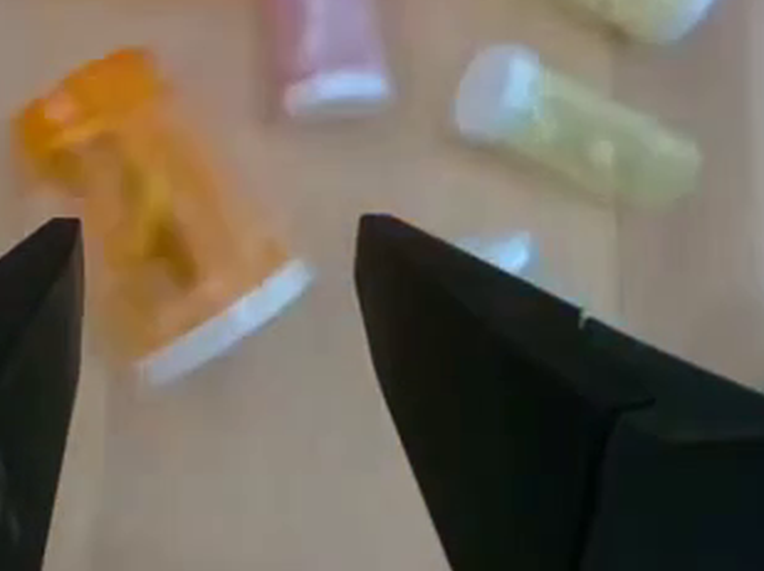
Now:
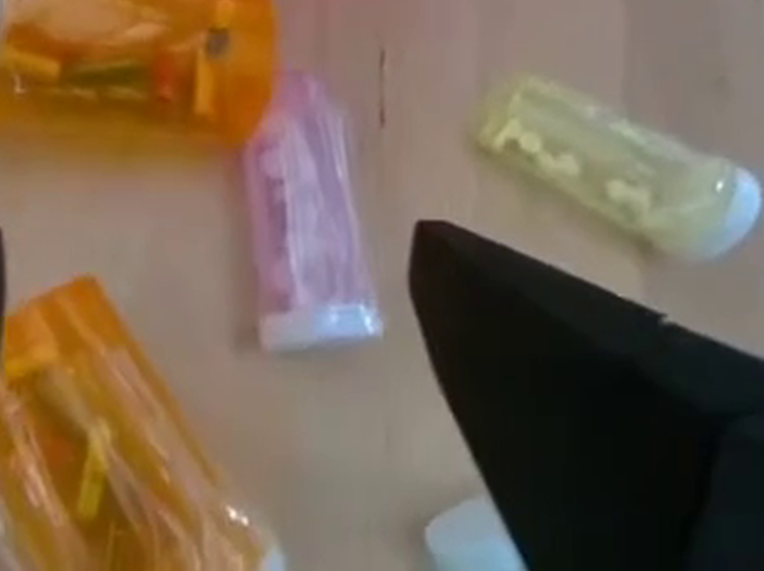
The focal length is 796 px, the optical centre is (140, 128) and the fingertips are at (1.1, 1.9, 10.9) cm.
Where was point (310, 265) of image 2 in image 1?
[325, 51]
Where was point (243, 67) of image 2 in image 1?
out of view
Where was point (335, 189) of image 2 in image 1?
out of view
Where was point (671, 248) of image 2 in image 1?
[638, 34]
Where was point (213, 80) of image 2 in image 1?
out of view
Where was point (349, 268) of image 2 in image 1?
[361, 52]
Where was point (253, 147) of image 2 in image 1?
out of view
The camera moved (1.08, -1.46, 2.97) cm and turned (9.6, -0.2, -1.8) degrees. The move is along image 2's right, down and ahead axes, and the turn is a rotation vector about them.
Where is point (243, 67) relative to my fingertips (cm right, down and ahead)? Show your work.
Match in image 1: out of view, so can't triangulate
Depth by eye ≈ 17.7 cm
Right of the camera = (x − centre x) × depth ÷ focal length = (243 − 140) × 17.7 ÷ 796 = 2.3 cm
Down from the camera = (y − centre y) × depth ÷ focal length = (67 − 128) × 17.7 ÷ 796 = -1.4 cm
From the fingertips = (right, down, depth) − fingertips = (2.3, -1.4, 17.7) − (1.1, 1.9, 10.9) = (1.2, -3.3, 6.8) cm
If I closed now, would that point be between the fingertips? no
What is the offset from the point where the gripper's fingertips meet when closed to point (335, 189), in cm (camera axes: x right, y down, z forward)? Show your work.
Match in image 1: out of view, so can't triangulate
Depth by eye ≈ 18.0 cm
Right of the camera = (x − centre x) × depth ÷ focal length = (335 − 140) × 18.0 ÷ 796 = 4.4 cm
Down from the camera = (y − centre y) × depth ÷ focal length = (189 − 128) × 18.0 ÷ 796 = 1.4 cm
From the fingertips = (right, down, depth) − fingertips = (4.4, 1.4, 18.0) − (1.1, 1.9, 10.9) = (3.3, -0.5, 7.1) cm
If I closed now, would that point be between the fingertips? no
